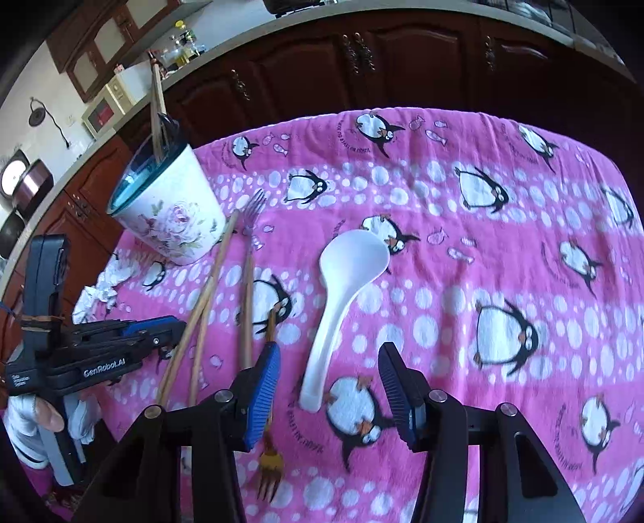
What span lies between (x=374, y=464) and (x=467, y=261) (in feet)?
0.514

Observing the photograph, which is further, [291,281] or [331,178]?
[331,178]

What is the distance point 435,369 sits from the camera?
13.6 centimetres

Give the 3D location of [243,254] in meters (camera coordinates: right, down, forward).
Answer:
(-0.082, -0.031, 0.240)

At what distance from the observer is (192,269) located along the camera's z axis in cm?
25.3

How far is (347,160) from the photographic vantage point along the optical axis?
0.832 ft

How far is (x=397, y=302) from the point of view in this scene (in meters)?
0.169

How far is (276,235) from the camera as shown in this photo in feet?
0.789

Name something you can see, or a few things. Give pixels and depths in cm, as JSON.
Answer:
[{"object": "pink penguin cloth", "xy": [523, 250], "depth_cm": 15.7}, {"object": "small gold fork", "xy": [269, 463], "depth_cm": 12.9}, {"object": "white spoon", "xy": [342, 290], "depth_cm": 18.4}]

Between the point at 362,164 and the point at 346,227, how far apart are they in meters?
0.088

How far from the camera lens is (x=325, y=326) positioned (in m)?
0.169

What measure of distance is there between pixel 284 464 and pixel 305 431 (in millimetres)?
28

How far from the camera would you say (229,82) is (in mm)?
617

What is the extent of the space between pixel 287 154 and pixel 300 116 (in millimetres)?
642

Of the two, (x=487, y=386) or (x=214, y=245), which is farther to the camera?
(x=214, y=245)

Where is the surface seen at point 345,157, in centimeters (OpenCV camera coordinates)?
(2.4, -14.5, 25.3)

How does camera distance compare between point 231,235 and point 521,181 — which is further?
point 231,235

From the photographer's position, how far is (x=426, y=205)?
0.682 feet
